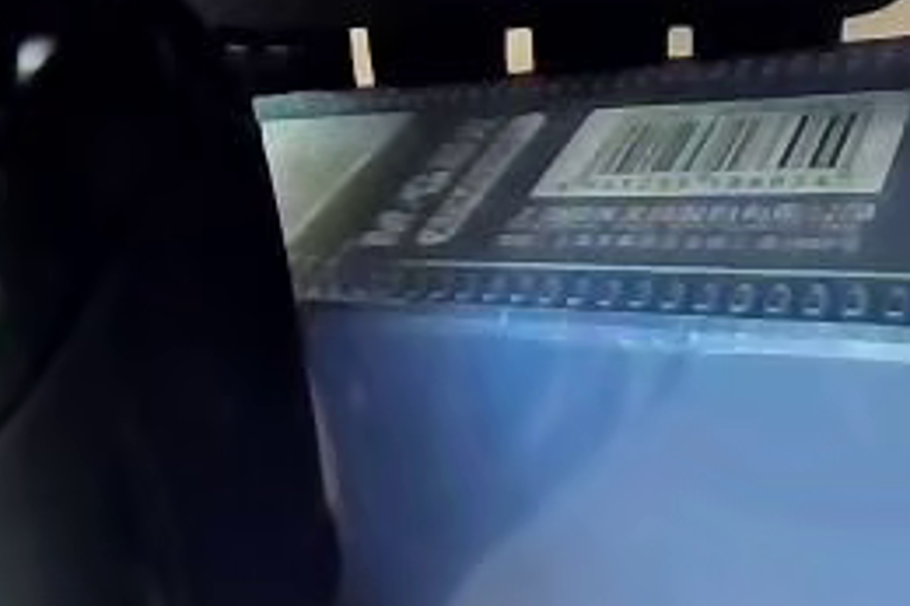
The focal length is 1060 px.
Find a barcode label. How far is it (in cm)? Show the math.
Pixel: (796, 145)
Edge pixels: (564, 147), (897, 143)
Size in the image = sqrt((897 - 564)^2 + (147 - 143)^2) = 333 px
Physical size ≈ 2.6 cm
Distance = focal length * physical size / size in the image = 1060 * 2.6 / 333 = 8.3 cm
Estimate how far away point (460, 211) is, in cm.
8.7
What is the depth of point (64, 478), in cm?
5.5
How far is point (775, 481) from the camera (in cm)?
7.3
